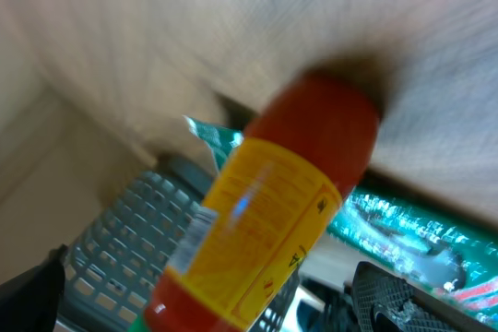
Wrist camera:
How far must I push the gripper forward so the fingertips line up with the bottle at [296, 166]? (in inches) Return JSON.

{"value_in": 1.7}

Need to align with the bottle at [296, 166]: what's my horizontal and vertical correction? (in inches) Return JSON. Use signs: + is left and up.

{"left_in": -1.5, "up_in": 0.7}

